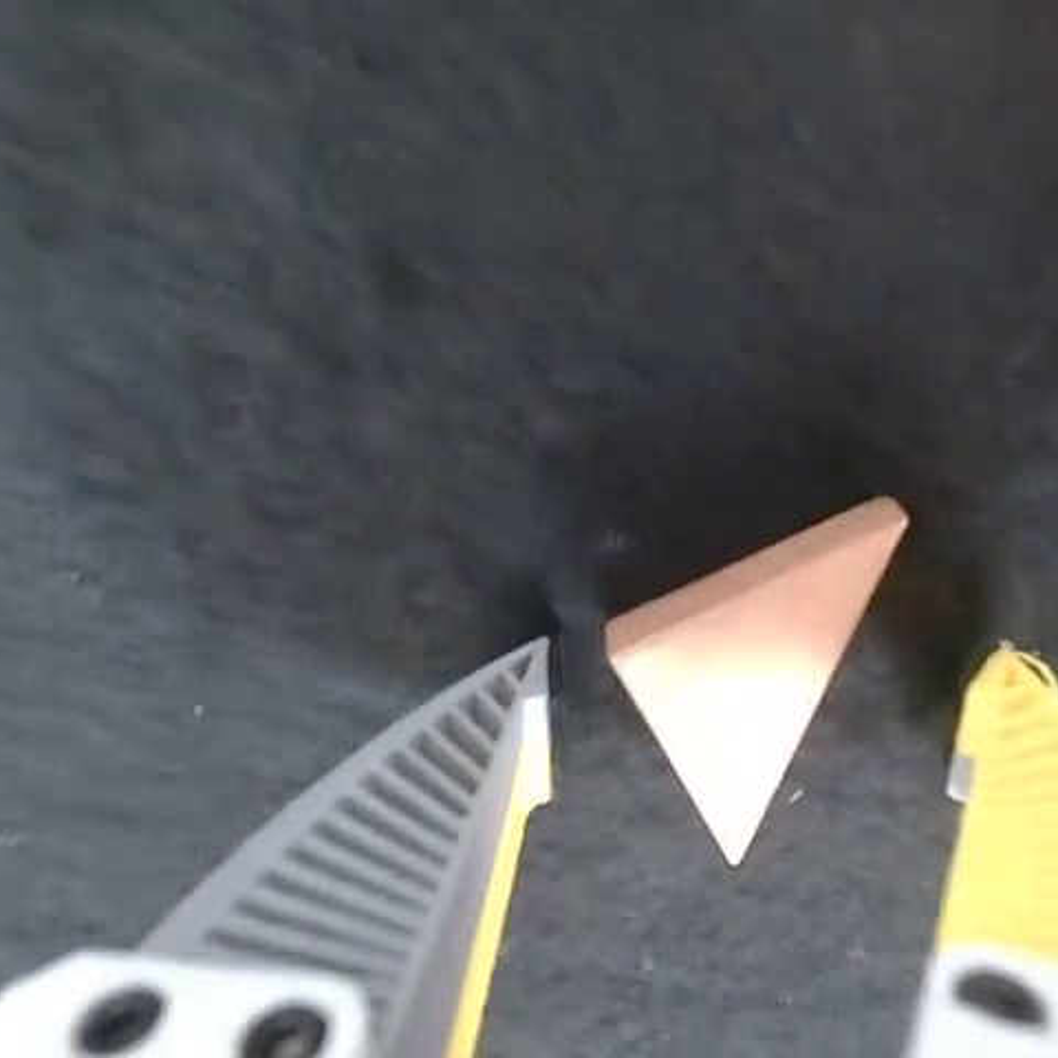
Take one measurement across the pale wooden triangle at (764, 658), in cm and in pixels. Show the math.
Physical size ≈ 2.4 cm
Endpoints: (650, 602), (826, 689)
Size in the image = √((826 - 650)² + (689 - 602)²) = 196 px
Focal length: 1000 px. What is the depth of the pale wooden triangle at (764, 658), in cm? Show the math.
Distance = focal length · physical size / size in the image = 1000 · 2.4 / 196 = 12.2 cm
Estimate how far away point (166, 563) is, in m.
0.104
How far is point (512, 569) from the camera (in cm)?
10.7
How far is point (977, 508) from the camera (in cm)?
10.7
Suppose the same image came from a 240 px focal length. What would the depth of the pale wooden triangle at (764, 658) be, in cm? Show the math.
Distance = focal length · physical size / size in the image = 240 · 2.4 / 196 = 2.9 cm
